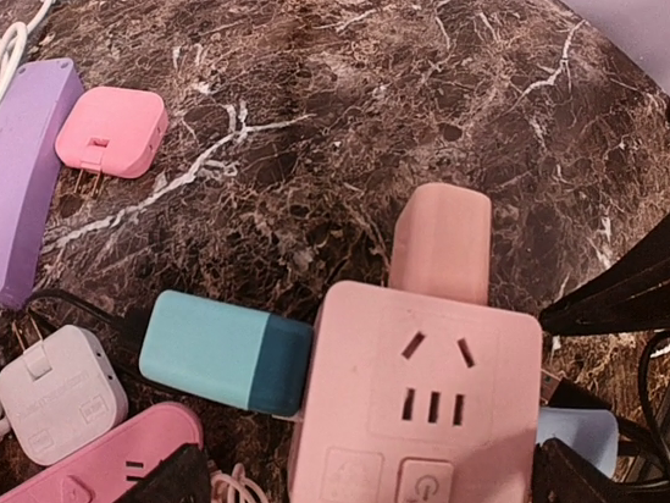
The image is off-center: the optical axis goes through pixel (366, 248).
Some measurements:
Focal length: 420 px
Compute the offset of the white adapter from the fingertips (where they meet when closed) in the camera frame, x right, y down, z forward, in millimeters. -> (-151, 15, 59)
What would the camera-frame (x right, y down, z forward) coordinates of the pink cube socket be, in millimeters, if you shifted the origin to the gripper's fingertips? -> (12, -17, 0)
